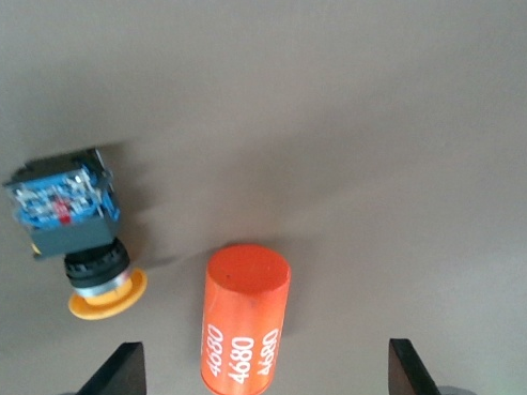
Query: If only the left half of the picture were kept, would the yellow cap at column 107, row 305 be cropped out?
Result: no
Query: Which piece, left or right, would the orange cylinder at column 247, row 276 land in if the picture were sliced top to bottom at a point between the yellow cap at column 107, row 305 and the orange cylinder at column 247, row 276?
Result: right
